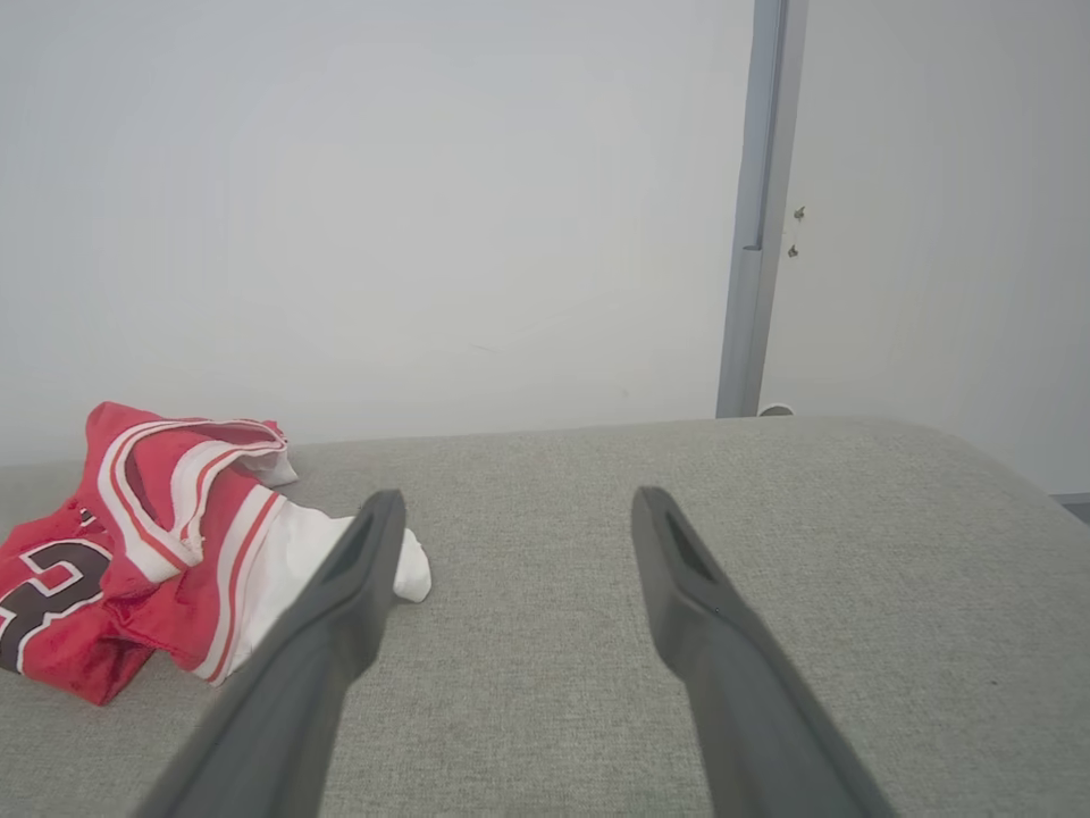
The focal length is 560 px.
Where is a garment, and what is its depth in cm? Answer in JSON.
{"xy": [119, 545], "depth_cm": 25.3}
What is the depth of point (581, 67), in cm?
48.1
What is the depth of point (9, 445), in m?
0.630
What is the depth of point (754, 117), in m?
0.521
